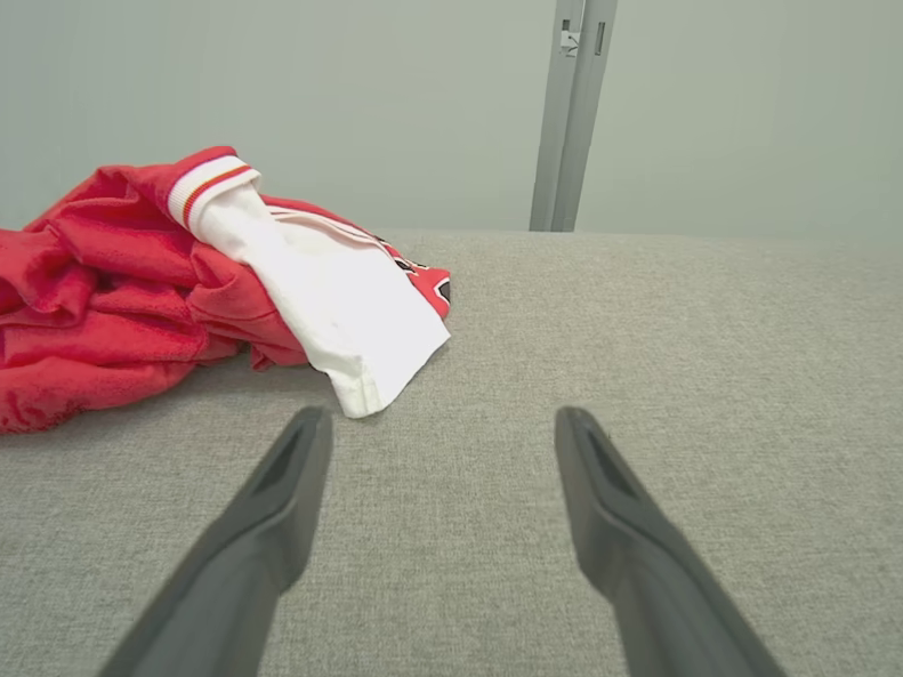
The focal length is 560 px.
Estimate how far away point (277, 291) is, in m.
0.237
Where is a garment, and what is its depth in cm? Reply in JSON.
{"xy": [169, 266], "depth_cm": 24.1}
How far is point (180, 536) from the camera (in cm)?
20.7
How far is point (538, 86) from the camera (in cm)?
68.0
